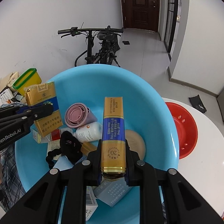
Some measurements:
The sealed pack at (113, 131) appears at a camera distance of 9.2 centimeters.
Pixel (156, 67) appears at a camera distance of 156.1 centimeters.
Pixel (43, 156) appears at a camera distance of 20.3 centimeters.
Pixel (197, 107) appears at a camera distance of 105.1 centimeters.
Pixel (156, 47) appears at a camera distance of 197.0 centimeters.
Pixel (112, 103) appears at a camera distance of 11.5 centimeters.
